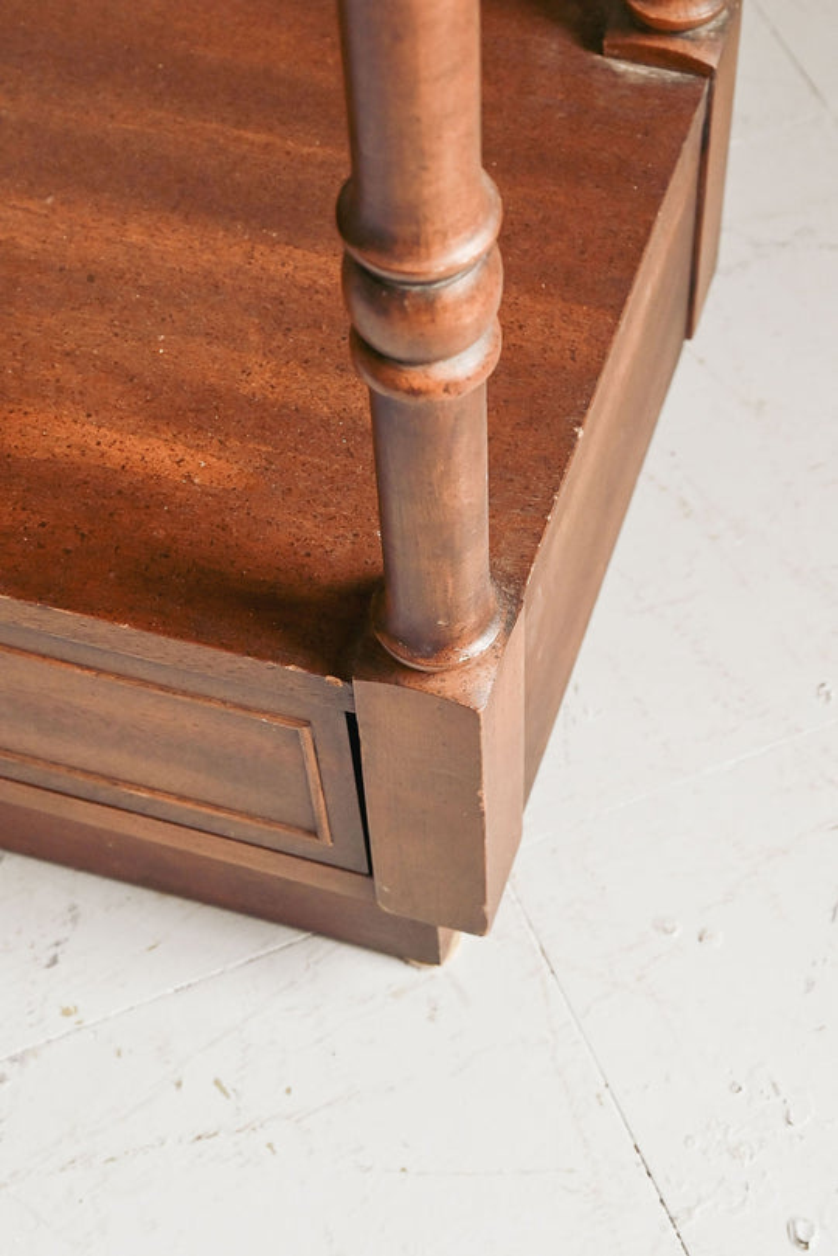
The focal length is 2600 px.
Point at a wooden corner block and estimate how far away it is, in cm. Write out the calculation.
Position in the image: (446, 784)
Endpoints: (436, 924), (455, 669)
Size in pixels = √((455 − 436)² + (924 − 669)²) = 256 px
Actual size ≈ 12.0 cm
Depth = focal length × actual size / size in pixels = 2600 × 12.0 / 256 = 121.9 cm
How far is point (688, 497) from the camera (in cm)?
158.4
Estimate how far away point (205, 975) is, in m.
1.396
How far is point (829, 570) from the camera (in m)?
1.544
